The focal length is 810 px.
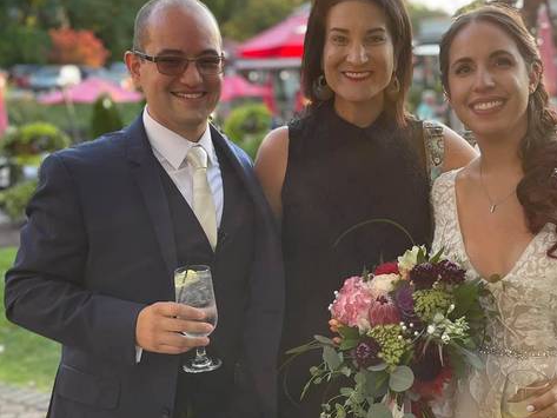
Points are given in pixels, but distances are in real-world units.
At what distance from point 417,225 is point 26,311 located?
1305mm

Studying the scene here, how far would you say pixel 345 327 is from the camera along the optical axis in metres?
2.31

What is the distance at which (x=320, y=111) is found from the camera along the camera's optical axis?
2.93 m

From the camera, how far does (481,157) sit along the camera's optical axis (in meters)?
2.68

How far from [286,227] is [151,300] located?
0.58 m

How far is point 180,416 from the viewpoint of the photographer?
8.10ft

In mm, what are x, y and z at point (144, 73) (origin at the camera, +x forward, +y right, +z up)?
(2568, -420, 425)

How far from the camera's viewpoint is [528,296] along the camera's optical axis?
240cm

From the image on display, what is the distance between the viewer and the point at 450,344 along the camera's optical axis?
229 centimetres

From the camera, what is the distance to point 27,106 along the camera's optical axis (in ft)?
135

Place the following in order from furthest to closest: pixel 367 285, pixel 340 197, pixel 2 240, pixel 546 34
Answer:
pixel 2 240 → pixel 546 34 → pixel 340 197 → pixel 367 285

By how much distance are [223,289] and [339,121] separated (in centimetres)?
78

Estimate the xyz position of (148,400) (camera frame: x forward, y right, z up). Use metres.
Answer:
(2.41, -0.38, -0.57)

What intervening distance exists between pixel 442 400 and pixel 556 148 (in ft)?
2.93

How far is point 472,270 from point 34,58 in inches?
2151

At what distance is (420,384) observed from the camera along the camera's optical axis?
2.35 meters

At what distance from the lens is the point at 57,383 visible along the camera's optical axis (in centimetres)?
257

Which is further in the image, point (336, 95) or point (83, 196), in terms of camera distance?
point (336, 95)

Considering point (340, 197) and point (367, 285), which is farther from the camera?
point (340, 197)

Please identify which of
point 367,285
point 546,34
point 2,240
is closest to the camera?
point 367,285

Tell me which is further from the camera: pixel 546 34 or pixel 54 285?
pixel 546 34

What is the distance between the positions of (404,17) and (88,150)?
1.15m

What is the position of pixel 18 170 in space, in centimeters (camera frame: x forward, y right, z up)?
(1827, -577, 86)
